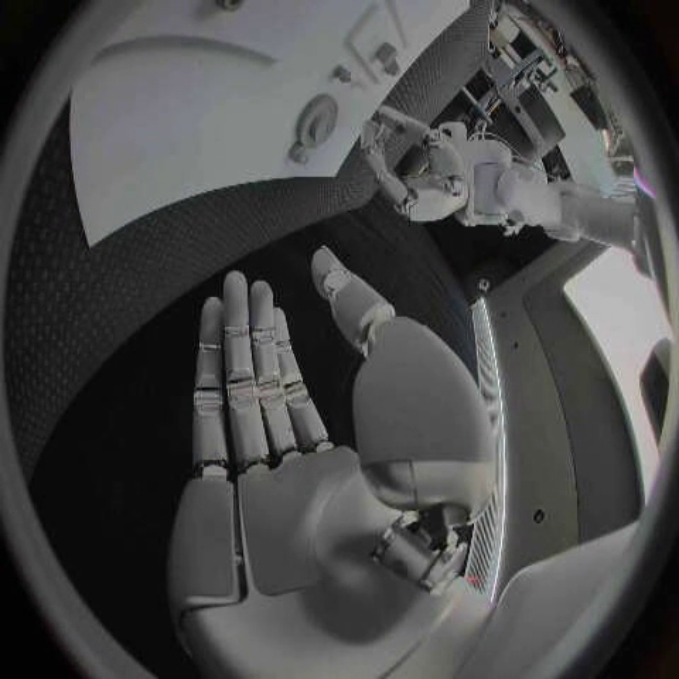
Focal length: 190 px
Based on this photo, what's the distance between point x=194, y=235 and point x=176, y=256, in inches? 1.1 inches.
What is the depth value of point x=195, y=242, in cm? 18.2 centimetres.
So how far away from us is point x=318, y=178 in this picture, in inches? 12.3 inches.
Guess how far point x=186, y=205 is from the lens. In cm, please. 13.6 centimetres.
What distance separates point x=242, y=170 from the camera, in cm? 15.9 centimetres.
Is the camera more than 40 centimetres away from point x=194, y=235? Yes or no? No.
